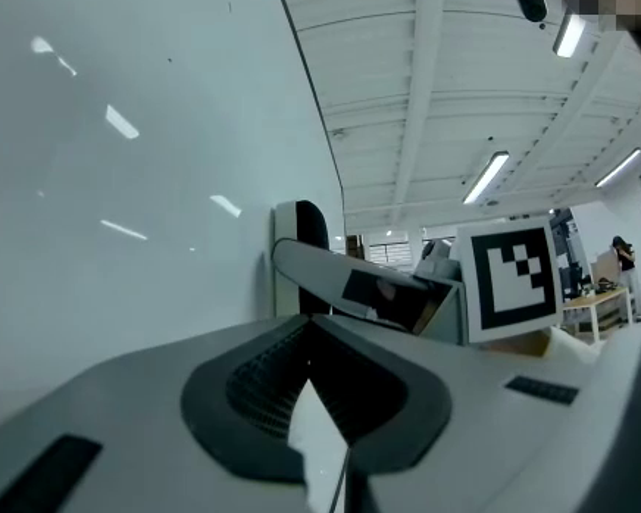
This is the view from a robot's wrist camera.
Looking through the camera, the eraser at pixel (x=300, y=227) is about 180 millimeters away.
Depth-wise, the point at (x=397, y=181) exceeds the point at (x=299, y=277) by 2686 millimeters.
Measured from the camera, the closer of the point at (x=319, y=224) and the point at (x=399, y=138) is the point at (x=319, y=224).
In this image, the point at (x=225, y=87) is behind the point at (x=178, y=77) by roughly 40 millimeters.
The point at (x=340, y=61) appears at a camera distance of 1216 millimeters.
